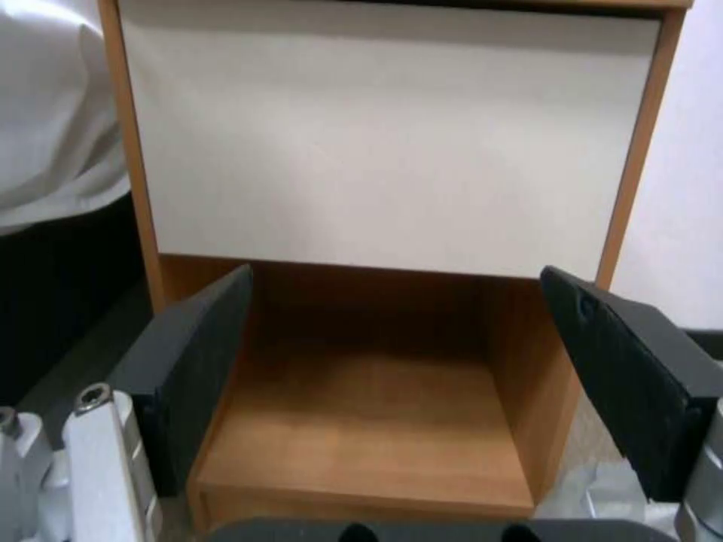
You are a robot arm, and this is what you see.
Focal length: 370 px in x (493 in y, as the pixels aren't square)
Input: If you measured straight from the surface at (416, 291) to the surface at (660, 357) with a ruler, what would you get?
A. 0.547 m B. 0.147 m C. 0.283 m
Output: A
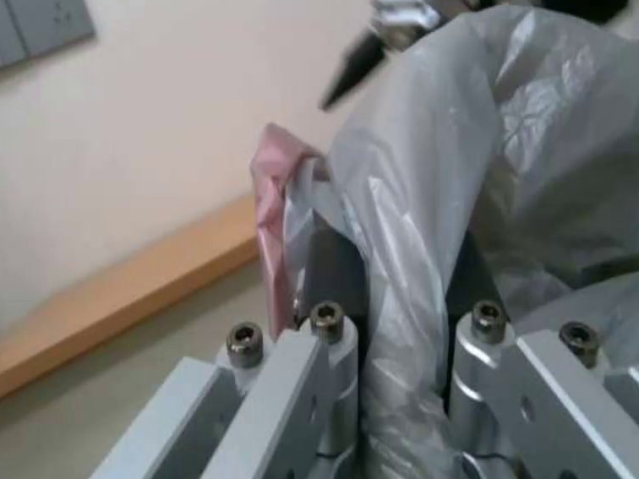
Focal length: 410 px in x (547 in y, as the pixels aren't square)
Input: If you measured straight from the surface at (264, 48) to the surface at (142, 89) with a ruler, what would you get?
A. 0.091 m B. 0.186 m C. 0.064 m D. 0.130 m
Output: B
